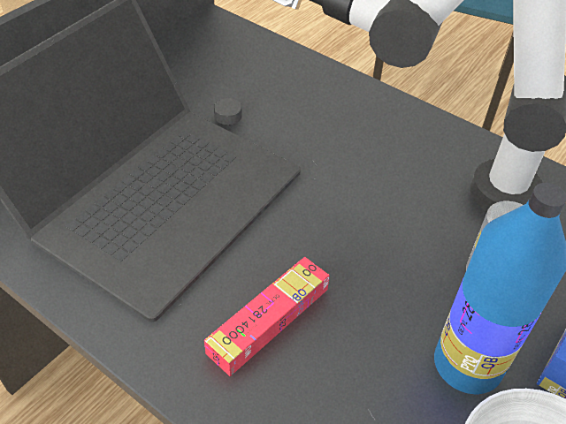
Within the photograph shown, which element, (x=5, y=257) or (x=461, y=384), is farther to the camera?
(x=5, y=257)

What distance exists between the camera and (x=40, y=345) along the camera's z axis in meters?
1.484

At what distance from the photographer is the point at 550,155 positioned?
2.083 metres

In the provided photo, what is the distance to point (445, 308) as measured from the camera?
0.878 m

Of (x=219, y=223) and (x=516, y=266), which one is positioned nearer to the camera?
(x=516, y=266)

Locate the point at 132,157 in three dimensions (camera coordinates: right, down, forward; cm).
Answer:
(-24.3, -8.8, 104.2)

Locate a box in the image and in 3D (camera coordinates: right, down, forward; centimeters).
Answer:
[266, 315], at (-2.1, 13.2, 82.2)

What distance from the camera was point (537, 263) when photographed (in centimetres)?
61.5

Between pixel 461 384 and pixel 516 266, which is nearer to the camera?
pixel 516 266

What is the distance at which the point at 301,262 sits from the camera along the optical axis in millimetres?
880

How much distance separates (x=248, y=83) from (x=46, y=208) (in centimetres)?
44.7

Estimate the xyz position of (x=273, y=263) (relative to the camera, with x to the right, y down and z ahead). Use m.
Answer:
(-0.013, 0.074, 0.922)

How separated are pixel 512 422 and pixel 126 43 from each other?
0.770 m

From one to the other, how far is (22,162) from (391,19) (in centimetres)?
53.7

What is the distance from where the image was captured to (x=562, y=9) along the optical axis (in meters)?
0.773

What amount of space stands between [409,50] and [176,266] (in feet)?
1.385

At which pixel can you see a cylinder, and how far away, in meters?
[227, 111], 1.110 meters

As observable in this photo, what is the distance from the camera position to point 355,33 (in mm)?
2528

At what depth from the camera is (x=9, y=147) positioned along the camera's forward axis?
89.3 cm
